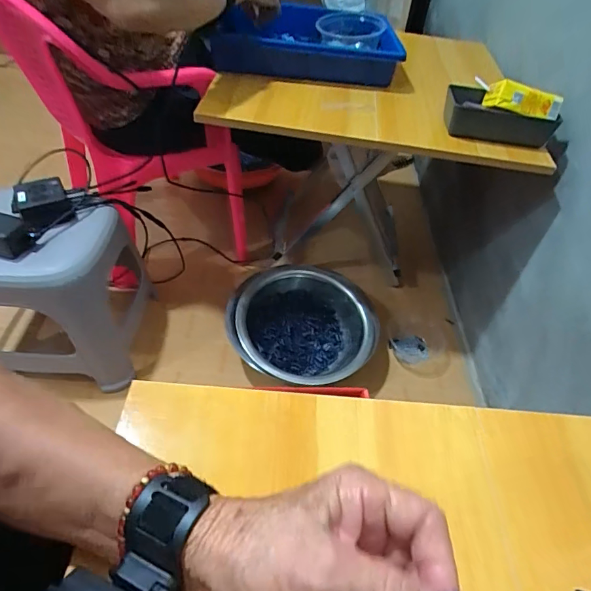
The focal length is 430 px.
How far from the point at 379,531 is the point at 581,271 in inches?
25.99

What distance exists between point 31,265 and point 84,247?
0.292ft

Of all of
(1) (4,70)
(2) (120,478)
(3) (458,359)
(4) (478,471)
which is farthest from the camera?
(1) (4,70)

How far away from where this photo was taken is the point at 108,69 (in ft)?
2.481

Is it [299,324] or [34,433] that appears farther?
[299,324]

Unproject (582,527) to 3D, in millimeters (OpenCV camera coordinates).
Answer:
(216, 175, 318)

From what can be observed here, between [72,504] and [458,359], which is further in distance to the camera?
[458,359]

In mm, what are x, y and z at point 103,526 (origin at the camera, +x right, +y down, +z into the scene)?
(-107, 129, 243)

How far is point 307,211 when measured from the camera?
3.784 feet

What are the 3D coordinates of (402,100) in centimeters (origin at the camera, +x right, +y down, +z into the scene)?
(21.2, -38.4, 85.5)

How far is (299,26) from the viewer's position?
919 millimetres

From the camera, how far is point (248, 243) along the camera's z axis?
125.5 cm

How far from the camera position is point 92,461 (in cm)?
24.9

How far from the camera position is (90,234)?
31.65 inches

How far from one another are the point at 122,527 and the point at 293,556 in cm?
10.0

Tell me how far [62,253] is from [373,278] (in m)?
0.785

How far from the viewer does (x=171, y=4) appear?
0.622m

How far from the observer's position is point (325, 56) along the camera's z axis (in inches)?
31.97

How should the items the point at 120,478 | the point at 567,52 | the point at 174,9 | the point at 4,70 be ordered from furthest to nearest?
the point at 4,70 → the point at 567,52 → the point at 174,9 → the point at 120,478

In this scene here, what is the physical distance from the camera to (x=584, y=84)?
703mm

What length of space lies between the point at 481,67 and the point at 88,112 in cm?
96.0

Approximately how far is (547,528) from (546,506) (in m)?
0.016

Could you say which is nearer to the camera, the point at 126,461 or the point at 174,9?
the point at 126,461
